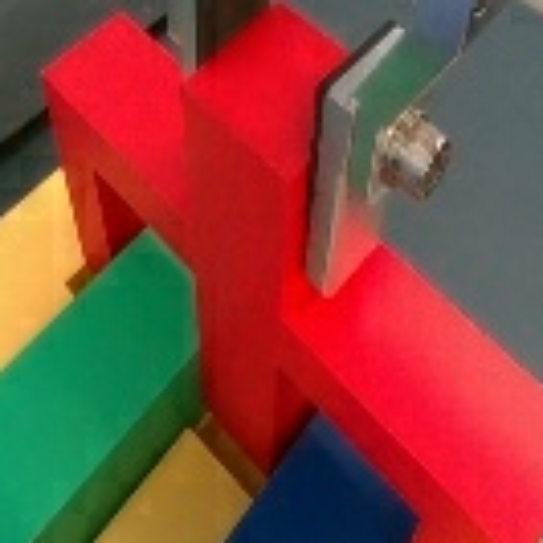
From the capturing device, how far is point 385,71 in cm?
11.3

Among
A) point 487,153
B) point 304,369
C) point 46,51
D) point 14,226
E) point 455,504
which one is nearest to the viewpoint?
point 455,504

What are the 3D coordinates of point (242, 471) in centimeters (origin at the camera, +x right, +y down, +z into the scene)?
(-1.0, 5.2, 22.0)

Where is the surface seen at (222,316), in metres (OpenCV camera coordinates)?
(-0.013, 0.009, 0.168)

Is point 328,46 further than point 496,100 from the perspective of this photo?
No

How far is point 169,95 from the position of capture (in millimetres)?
179

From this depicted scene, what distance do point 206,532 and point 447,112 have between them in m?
0.254

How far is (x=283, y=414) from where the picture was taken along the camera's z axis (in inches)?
7.11

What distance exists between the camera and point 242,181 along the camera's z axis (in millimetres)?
131

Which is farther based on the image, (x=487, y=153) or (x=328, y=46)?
(x=487, y=153)

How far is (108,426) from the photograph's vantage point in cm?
17.3

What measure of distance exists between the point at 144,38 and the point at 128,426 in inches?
3.35

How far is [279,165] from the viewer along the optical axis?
0.396ft

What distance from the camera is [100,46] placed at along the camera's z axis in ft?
0.612

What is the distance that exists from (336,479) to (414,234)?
6.92 inches

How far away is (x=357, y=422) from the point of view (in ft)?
0.464

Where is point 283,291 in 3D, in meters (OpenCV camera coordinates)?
(0.003, 0.003, 0.141)

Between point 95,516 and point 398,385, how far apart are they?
3.77 inches

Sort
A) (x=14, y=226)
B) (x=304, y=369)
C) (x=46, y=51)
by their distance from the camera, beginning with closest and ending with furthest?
(x=304, y=369), (x=14, y=226), (x=46, y=51)

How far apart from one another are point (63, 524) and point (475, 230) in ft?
0.791

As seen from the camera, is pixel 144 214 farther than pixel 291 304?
Yes

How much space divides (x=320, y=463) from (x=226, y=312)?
4.1cm

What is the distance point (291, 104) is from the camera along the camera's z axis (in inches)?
5.09
